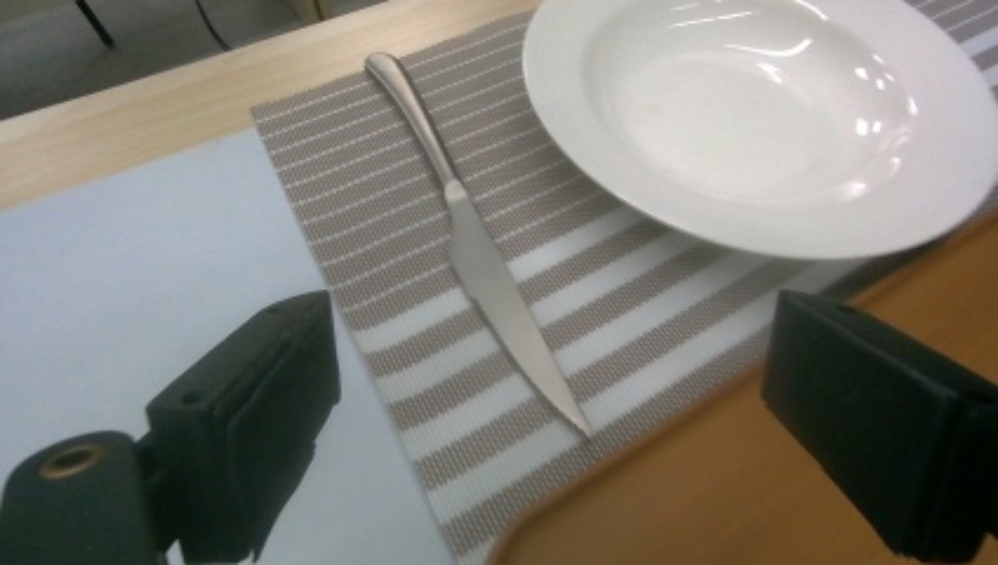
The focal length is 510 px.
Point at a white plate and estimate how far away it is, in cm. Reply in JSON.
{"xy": [754, 107], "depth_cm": 26.2}
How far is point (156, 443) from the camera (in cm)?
6.1
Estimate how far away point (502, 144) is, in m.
0.257
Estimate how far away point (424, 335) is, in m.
0.204
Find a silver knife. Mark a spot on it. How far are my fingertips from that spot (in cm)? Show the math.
Where the fingertips would meet: at (542, 316), depth ≈ 11.4 cm
Silver knife: at (471, 236), depth ≈ 22.7 cm
Forward = object depth − fingertip depth = 22.7 − 11.4 = 11.3 cm
Right of the fingertips ≈ -2.2 cm
Down from the fingertips ≈ -2.8 cm
Distance = √(forward² + right² + down²) = √(11.3² + (-2.2)² + (-2.8)²) = 11.8 cm
